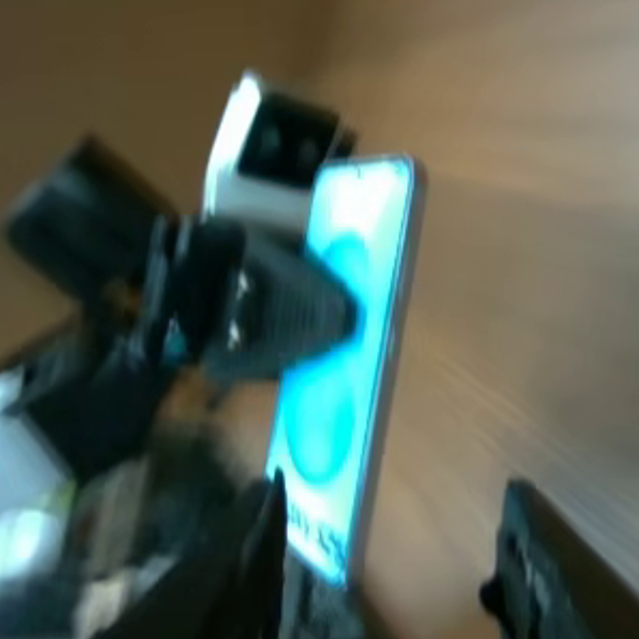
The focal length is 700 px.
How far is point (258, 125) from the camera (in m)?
0.300
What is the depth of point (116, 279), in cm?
35.5
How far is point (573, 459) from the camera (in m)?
0.395
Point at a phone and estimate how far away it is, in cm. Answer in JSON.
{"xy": [367, 189], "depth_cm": 25.0}
